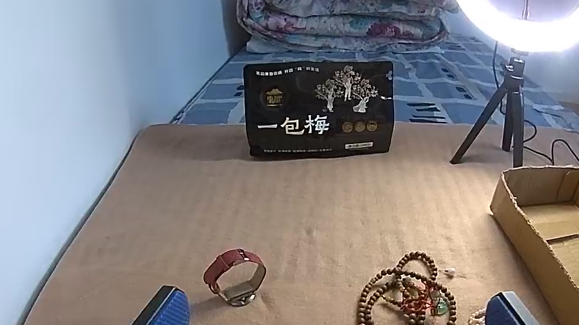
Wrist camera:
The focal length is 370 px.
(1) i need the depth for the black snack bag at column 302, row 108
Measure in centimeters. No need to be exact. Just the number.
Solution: 57
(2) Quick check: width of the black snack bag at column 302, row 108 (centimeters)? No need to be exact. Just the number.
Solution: 15
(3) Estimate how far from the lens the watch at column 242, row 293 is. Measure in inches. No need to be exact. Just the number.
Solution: 15
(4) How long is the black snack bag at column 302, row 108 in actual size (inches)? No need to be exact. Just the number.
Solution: 9
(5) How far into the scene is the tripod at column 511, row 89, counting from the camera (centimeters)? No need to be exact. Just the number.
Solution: 51
